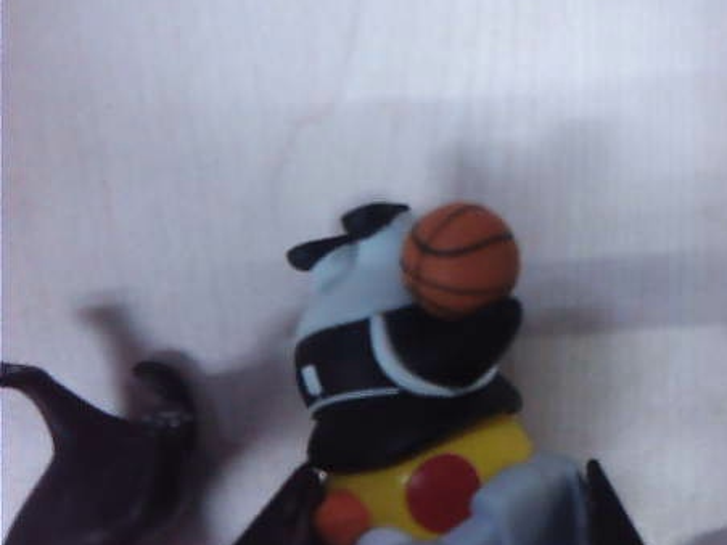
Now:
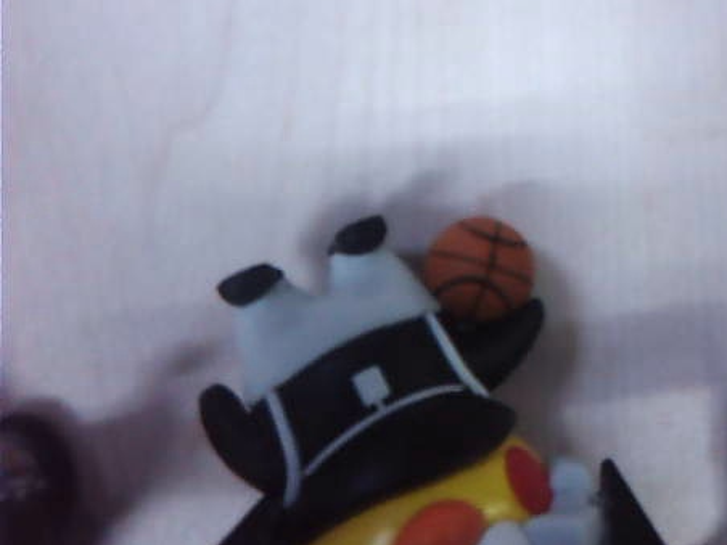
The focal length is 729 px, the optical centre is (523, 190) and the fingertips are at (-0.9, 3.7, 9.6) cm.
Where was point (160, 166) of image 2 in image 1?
[288, 146]
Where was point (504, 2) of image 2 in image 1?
[590, 16]
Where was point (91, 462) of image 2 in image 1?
[210, 409]
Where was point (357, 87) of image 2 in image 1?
[460, 80]
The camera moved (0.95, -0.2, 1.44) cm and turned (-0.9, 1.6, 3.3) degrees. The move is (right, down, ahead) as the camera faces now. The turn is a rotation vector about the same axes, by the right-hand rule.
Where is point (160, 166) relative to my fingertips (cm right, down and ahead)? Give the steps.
Match in image 1: (288, 146)
Lens distortion: small
Without the rotation = (288, 146) rotated by (0.9, -1.6, -3.3) degrees = (263, 148)
Disparity in x = 263 − 160 = 103 px
Pixels from centre = 263 − 523 = -260 px
Depth = (focal length × move right − pixels from centre × move ahead) / disparity = (729 × 0.95 − (-260) × 1.44) / 103 = (692.55 − (-374.4)) / 103 = 1066.95 / 103 = 10.4 cm
Right of the camera = (x − centre x) × depth / focal length = (160 − 523) × 10.4 / 729 = -5.2 cm
Down from the camera = (y − centre y) × depth / focal length = (166 − 190) × 10.4 / 729 = -0.3 cm
From the fingertips = (right, down, depth) − fingertips = (-5.2, -0.3, 10.4) − (-0.9, 3.7, 9.6) = (-4.3, -4.0, 0.8) cm
Between the fingers? no
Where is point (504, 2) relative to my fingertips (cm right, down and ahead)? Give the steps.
Match in image 1: (590, 16)
Lens distortion: small
Without the rotation = (590, 16) rotated by (0.9, -1.6, -3.3) degrees = (559, 1)
Disparity in x = 559 − 504 = 55 px
Pixels from centre = 559 − 523 = 36 px
Depth = (focal length × move right − pixels from centre × move ahead) / disparity = (729 × 0.95 − 36 × 1.44) / 55 = (692.55 − 51.84) / 55 = 640.71 / 55 = 11.6 cm
Right of the camera = (x − centre x) × depth / focal length = (504 − 523) × 11.6 / 729 = -0.3 cm
Down from the camera = (y − centre y) × depth / focal length = (2 − 190) × 11.6 / 729 = -3.0 cm
From the fingertips = (right, down, depth) − fingertips = (-0.3, -3.0, 11.6) − (-0.9, 3.7, 9.6) = (0.6, -6.7, 2.0) cm
Between the fingers? no
